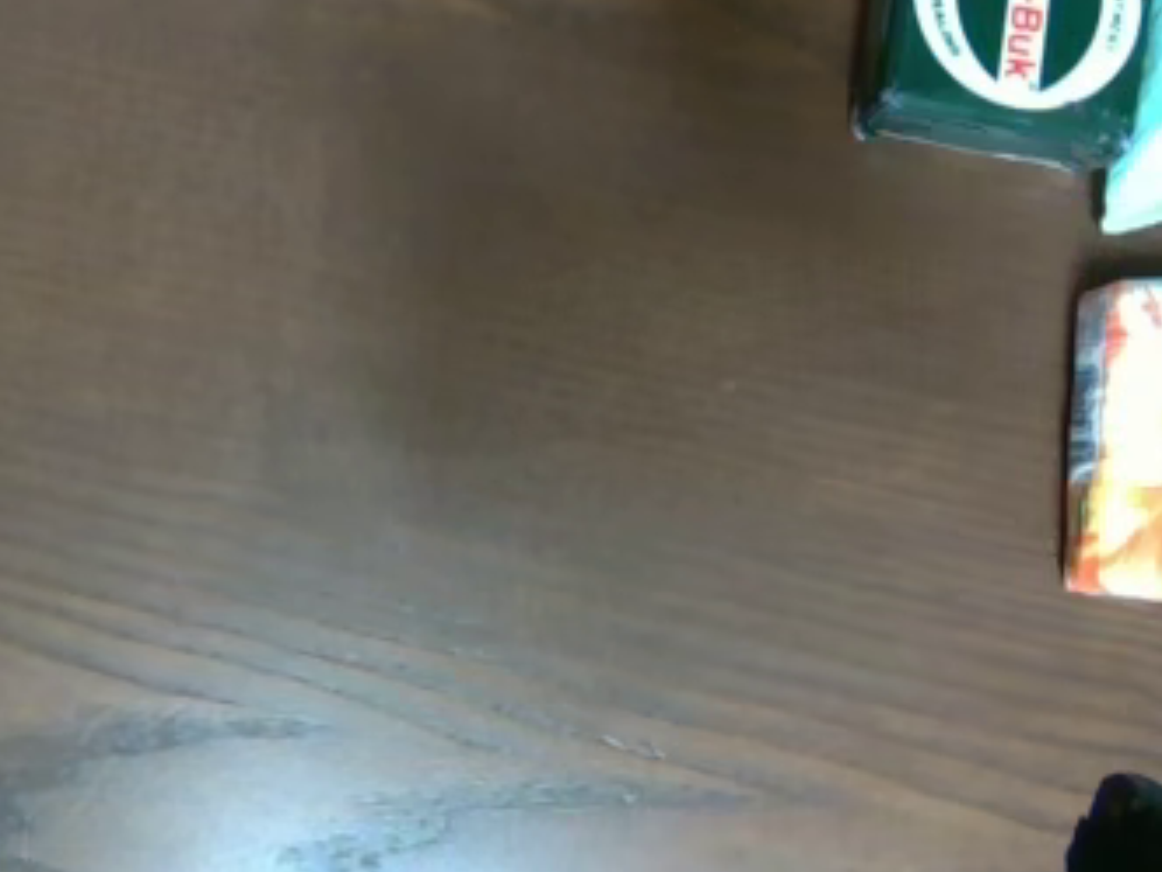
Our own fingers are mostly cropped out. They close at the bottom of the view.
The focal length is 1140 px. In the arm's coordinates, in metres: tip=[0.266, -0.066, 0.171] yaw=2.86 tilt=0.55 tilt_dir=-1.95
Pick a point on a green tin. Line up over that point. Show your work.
Green tin: at (1006, 22)
Spot straight below the gripper: (473, 646)
Offset right in the image: about 0.122 m
Offset up in the image: about 0.147 m
Image right, in the arm's axes = (cos(yaw), sin(yaw)) = (cos(2.86), sin(2.86)) = (-0.961, 0.278)
Image up, in the arm's axes = (-sin(yaw), cos(yaw)) = (-0.278, -0.961)
Move = offset right * image right + offset up * image up = 0.122 * (-0.961, 0.278) + 0.147 * (-0.278, -0.961) = (-0.158, -0.107) m
New position = tip + move = (0.266, -0.066) + (-0.158, -0.107) = (0.108, -0.173) m
Length of the move = sqrt((-0.158)^2 + (-0.107)^2) = 0.191 m
Lined up to begin with (within 0.02 m)? 0.191 >= 0.02, so no
